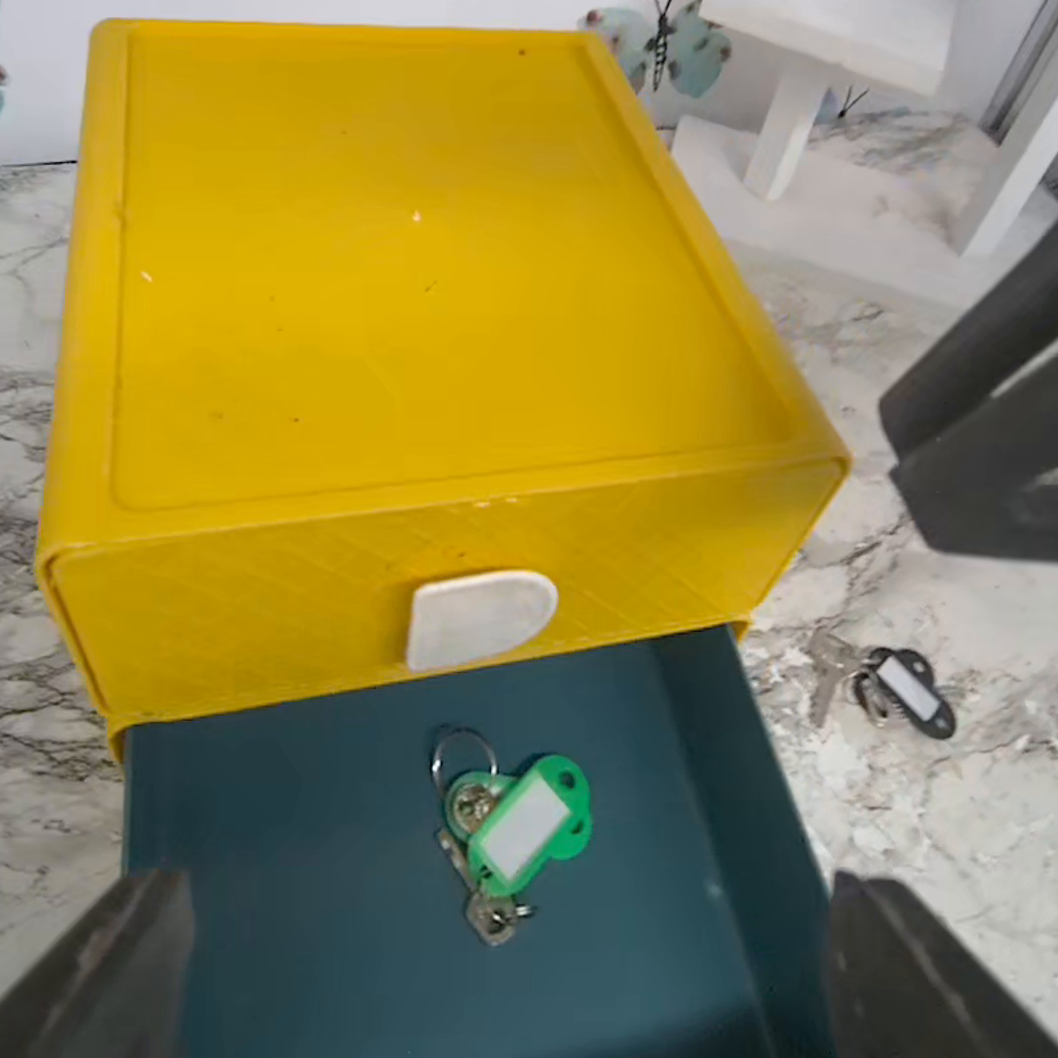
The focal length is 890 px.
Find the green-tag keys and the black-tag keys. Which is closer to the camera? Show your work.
Green-tag keys: at (514, 825), depth ≈ 28.6 cm
Black-tag keys: at (894, 689), depth ≈ 43.6 cm
Depths: 28.6 < 43.6
Closer to the camera: green-tag keys
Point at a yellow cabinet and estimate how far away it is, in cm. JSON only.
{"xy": [400, 254], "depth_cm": 24.6}
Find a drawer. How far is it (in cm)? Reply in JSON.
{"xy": [317, 916], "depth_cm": 26.8}
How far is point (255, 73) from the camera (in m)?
0.29
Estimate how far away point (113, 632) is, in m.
0.19
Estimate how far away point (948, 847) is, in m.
0.39
